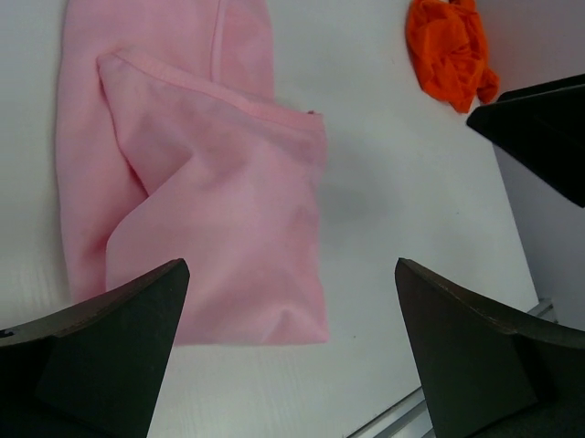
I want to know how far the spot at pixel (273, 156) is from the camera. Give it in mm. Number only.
259
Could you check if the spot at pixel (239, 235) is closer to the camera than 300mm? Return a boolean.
true
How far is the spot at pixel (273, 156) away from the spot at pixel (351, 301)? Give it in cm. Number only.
16.6
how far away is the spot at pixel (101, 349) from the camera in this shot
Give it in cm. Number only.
8.5
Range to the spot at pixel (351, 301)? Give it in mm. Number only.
345
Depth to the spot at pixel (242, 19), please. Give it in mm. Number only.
327
